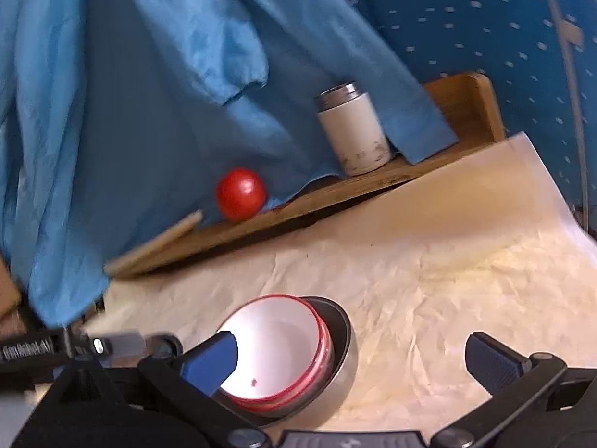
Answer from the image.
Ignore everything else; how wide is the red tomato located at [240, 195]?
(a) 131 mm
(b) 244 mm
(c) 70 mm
c

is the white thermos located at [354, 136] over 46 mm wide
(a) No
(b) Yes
b

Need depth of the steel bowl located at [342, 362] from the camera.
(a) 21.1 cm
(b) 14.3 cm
a

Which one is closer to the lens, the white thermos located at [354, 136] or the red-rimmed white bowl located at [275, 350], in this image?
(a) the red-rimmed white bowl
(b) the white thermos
a

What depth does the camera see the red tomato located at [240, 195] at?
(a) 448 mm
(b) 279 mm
a

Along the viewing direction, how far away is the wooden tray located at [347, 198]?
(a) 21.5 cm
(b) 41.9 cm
b

